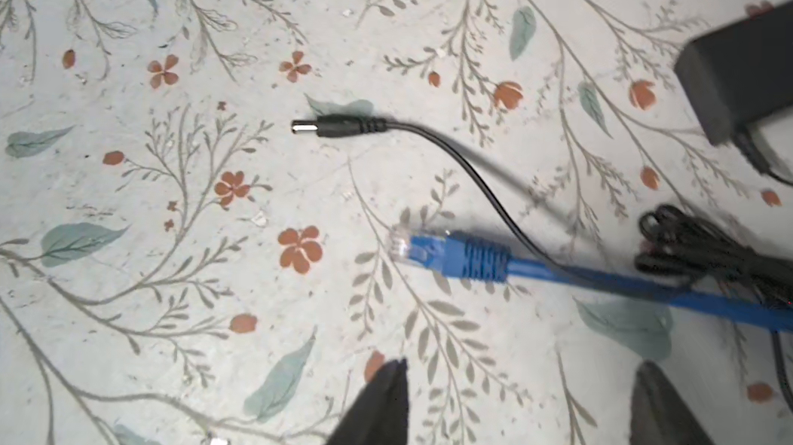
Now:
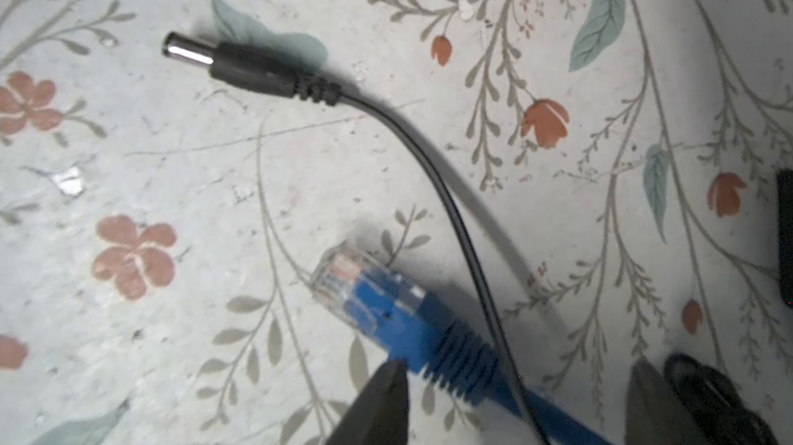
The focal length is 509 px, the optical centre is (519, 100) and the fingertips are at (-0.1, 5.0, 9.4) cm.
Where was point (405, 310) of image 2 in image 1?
[444, 240]
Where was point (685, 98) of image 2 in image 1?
[591, 48]
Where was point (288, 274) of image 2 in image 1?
[383, 232]
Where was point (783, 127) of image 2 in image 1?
[665, 40]
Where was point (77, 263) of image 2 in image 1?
[272, 262]
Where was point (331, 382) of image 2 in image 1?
[425, 290]
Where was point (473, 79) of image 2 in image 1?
[456, 87]
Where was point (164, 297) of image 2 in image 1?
[320, 266]
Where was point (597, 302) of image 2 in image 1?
[579, 189]
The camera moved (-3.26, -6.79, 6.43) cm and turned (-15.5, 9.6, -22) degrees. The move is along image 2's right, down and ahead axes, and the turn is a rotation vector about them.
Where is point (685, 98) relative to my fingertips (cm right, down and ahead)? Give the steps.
Same point in image 1: (591, 48)
Lens distortion: small
With the camera's turn undone = (591, 48) rotated by (15.5, -9.6, 22) degrees = (551, -77)
Disparity in y = -77 − 98 = -175 px
Pixels from centre = -77 − 100 = -177 px
Depth = (focal length × move down − pixels from centre × move ahead) ÷ disparity = (509 × (-6.79) − (-177) × 6.43) ÷ (-175) = (-3456.11 − (-1138.11)) ÷ (-175) = -2318 ÷ (-175) = 13.2 cm
Right of the camera = (x − centre x) × depth ÷ focal length = (685 − 519) × 13.2 ÷ 509 = 4.3 cm
Down from the camera = (y − centre y) × depth ÷ focal length = (98 − 100) × 13.2 ÷ 509 = -0.1 cm
From the fingertips = (right, down, depth) − fingertips = (4.3, -0.1, 13.2) − (-0.1, 5.0, 9.4) = (4.4, -5.1, 3.8) cm
Between the fingers? no
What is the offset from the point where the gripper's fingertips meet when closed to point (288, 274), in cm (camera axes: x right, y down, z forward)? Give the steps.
Same point in image 1: (383, 232)
Lens distortion: small
With the camera's turn undone = (383, 232) rotated by (15.5, -9.6, 22) degrees = (276, 19)
Disparity in y = 19 − 274 = -255 px
Pixels from centre = 19 − 100 = -81 px
Depth = (focal length × move down − pixels from centre × move ahead) ÷ disparity = (509 × (-6.79) − (-81) × 6.43) ÷ (-255) = (-3456.11 − (-520.83)) ÷ (-255) = -2935.28 ÷ (-255) = 11.5 cm
Right of the camera ≈ -5.2 cm
Down from the camera ≈ 3.7 cm
From the fingertips = (right, down, depth) − fingertips = (-5.2, 3.7, 11.5) − (-0.1, 5.0, 9.4) = (-5.1, -1.3, 2.1) cm
Between the fingers? no
